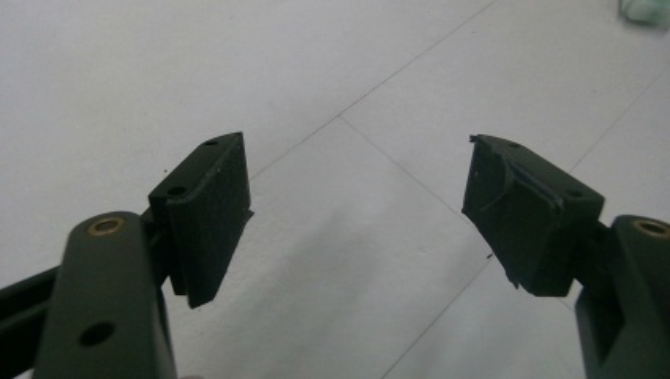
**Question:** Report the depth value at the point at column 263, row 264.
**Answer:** About 5in from the camera.

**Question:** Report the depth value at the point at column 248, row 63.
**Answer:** About 7in from the camera.

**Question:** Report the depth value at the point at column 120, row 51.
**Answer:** About 8in from the camera.

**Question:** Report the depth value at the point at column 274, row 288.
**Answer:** About 5in from the camera.

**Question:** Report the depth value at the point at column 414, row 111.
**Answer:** About 7in from the camera.

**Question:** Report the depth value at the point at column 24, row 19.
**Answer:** About 9in from the camera.

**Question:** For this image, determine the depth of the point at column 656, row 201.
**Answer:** The depth is 5in.

